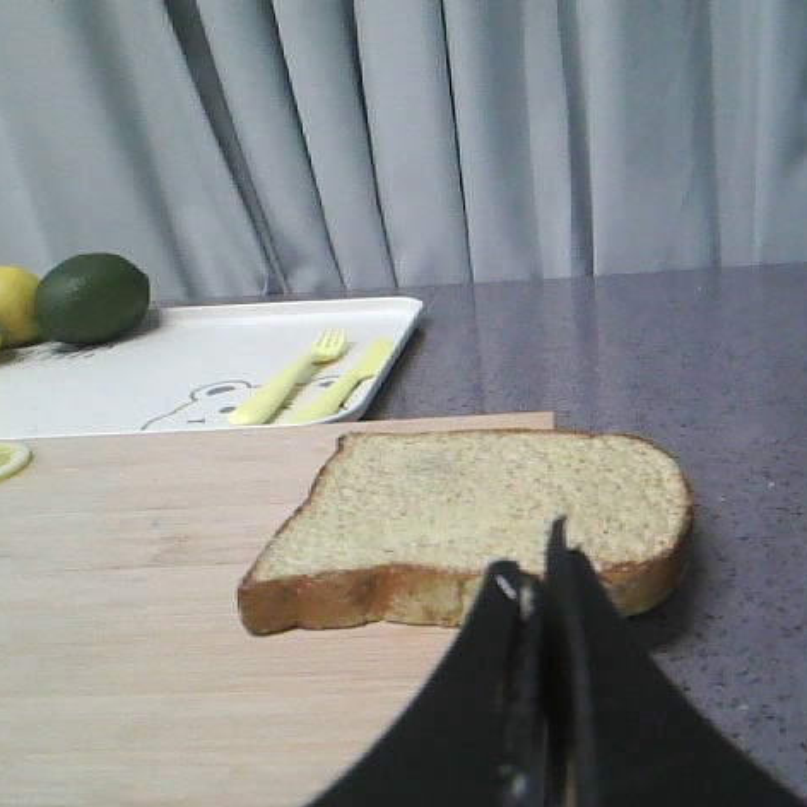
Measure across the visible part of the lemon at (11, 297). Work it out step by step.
Physical span ≈ 6.2 cm
Opposite edges: (11, 265), (11, 346)
Apparent span = 346 - 265 = 81 px
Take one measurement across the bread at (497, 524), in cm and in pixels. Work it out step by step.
Physical span ≈ 14.1 cm
Opposite edges: (274, 535), (689, 516)
Apparent span = √((689 - 274)² + (535 - 516)²) = 415 px
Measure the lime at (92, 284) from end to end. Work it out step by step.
Physical span ≈ 6.7 cm
Opposite edges: (92, 253), (92, 342)
Apparent span = 342 - 253 = 89 px
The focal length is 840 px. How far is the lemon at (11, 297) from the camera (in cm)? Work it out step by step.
Distance from the camera = focal length · physical span / apparent span = 840 · 6.2 / 81 = 64.3 cm
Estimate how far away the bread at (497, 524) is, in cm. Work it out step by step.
Distance from the camera = focal length · physical span / apparent span = 840 · 14.1 / 415 = 28.5 cm
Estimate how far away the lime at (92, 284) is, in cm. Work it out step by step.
Distance from the camera = focal length · physical span / apparent span = 840 · 6.7 / 89 = 63.2 cm
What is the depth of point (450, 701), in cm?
7.8
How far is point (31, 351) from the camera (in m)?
0.641
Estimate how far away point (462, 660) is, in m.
0.086
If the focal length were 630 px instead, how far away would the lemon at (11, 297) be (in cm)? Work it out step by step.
Distance from the camera = focal length · physical span / apparent span = 630 · 6.2 / 81 = 48.2 cm
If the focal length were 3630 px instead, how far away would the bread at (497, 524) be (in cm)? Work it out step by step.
Distance from the camera = focal length · physical span / apparent span = 3630 · 14.1 / 415 = 123.3 cm
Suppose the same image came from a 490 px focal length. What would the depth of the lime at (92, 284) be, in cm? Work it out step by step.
Distance from the camera = focal length · physical span / apparent span = 490 · 6.7 / 89 = 36.9 cm
